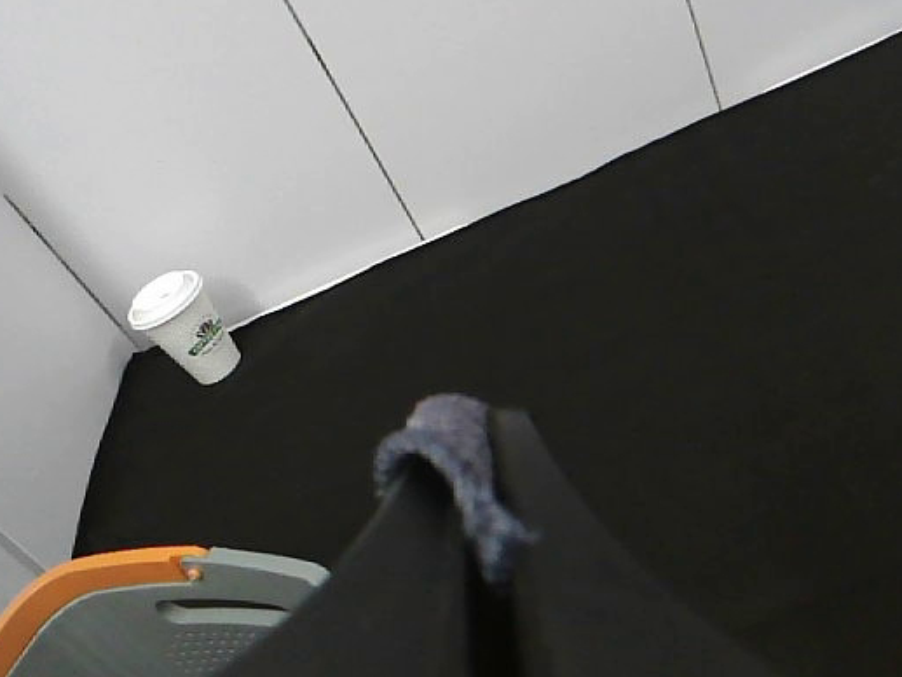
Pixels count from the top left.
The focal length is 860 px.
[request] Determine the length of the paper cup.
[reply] 13.8 cm
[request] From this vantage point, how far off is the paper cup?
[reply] 96.6 cm
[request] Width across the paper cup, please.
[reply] 7.4 cm
